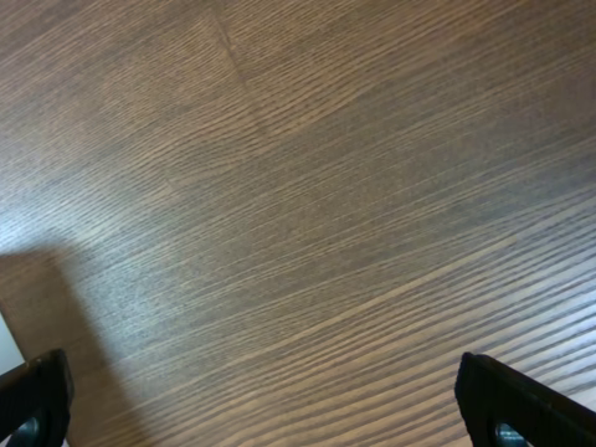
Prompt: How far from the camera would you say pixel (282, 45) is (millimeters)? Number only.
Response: 261

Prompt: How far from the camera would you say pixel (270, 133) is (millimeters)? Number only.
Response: 265

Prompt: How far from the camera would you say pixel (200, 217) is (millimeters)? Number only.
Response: 273

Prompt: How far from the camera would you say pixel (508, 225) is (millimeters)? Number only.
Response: 255

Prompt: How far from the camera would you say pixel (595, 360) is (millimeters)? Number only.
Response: 255

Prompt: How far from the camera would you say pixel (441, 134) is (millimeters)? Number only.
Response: 256

